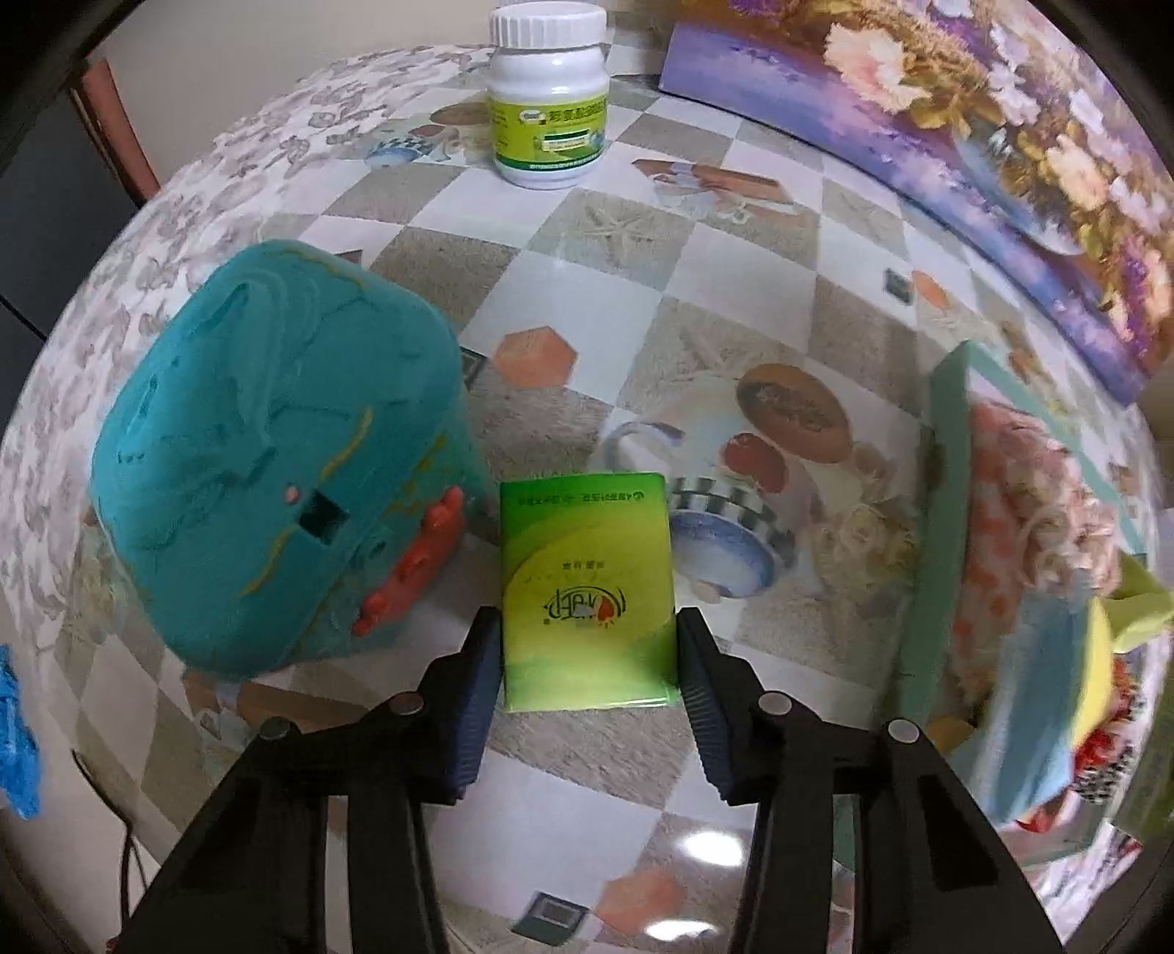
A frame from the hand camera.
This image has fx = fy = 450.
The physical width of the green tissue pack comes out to 0.04 m.
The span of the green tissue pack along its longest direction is 0.06 m.
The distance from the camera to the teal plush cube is 0.06 m.
